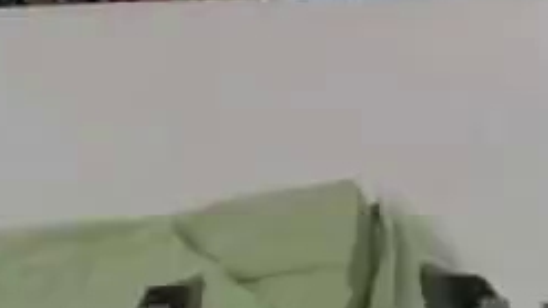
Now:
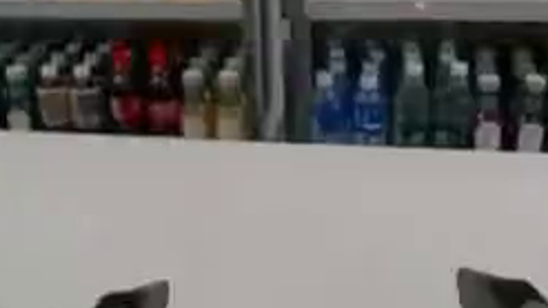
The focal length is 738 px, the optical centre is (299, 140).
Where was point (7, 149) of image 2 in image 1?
out of view
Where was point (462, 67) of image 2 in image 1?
out of view
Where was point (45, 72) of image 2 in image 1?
out of view
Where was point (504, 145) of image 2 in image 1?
hidden
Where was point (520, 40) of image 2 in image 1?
out of view
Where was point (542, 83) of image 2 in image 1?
out of view
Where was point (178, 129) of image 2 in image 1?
hidden
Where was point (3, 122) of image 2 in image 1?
out of view
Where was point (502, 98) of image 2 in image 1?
out of view
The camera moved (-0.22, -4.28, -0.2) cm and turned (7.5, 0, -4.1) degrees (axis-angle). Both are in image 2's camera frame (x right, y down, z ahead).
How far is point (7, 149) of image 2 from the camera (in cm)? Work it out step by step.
In image 1: out of view, so can't triangulate
Depth ≈ 64.3 cm
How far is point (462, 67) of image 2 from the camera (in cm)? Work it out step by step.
In image 1: out of view, so can't triangulate
Depth ≈ 133.0 cm
